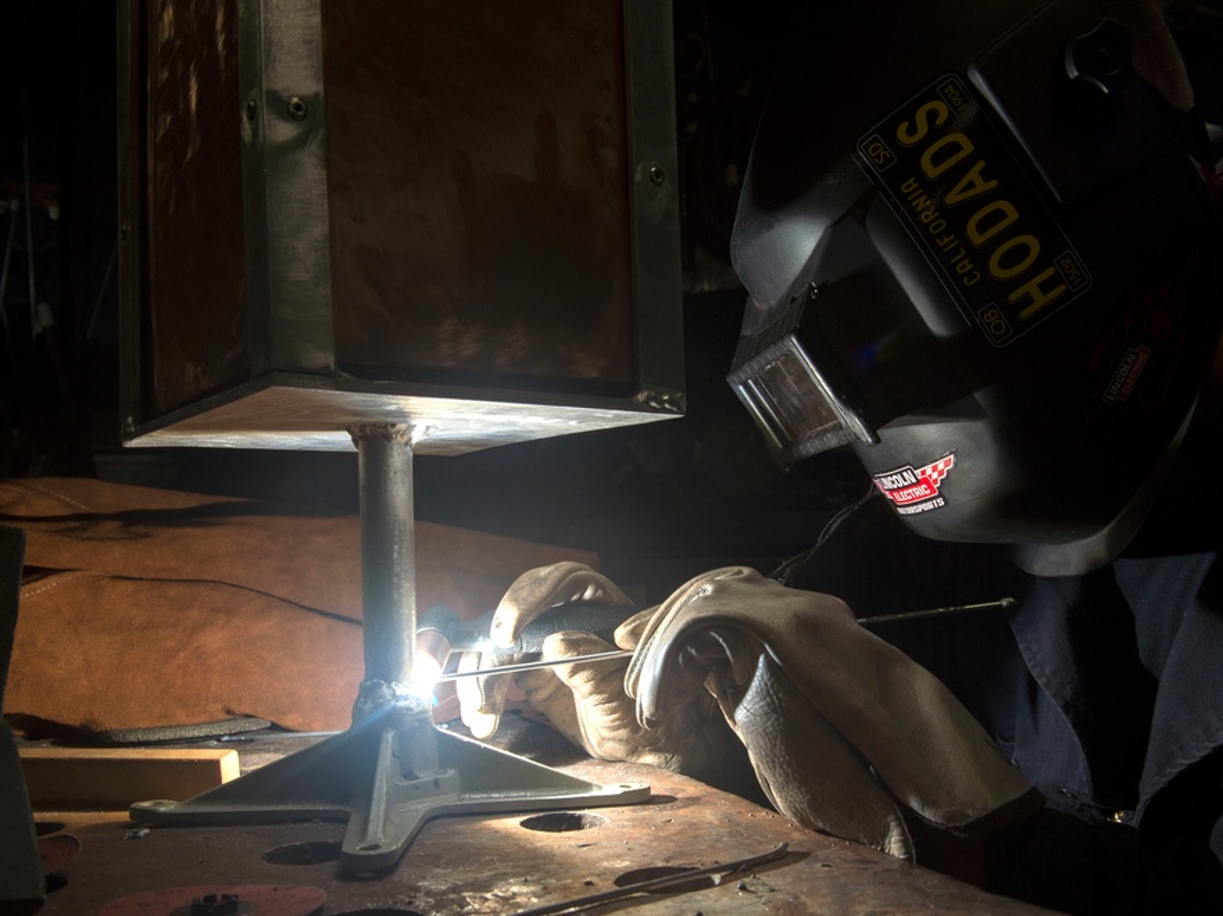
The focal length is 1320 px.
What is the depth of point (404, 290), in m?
0.66
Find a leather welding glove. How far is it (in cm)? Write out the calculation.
Location: (826, 715)
Opposite edges: (651, 612), (1007, 823)
Apparent span = sqrt((1007 - 651)^2 + (823 - 612)^2) = 414 px
Actual span: about 23.6 cm
Distance from the camera = focal length * actual span / apparent span = 1320 * 23.6 / 414 = 75.2 cm
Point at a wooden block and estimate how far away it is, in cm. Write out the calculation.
Location: (121, 775)
Opposite edges: (24, 777), (238, 769)
Apparent span = sqrt((238 - 24)^2 + (777 - 769)^2) = 214 px
Actual span: about 13.7 cm
Distance from the camera = focal length * actual span / apparent span = 1320 * 13.7 / 214 = 84.5 cm
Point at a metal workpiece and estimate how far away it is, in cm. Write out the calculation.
Location: (388, 784)
Opposite edges: (129, 809), (646, 789)
Apparent span = sqrt((646 - 129)^2 + (809 - 789)^2) = 517 px
Actual span: about 30.4 cm
Distance from the camera = focal length * actual span / apparent span = 1320 * 30.4 / 517 = 77.6 cm
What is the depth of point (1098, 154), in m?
0.77
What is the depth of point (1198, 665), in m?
0.82
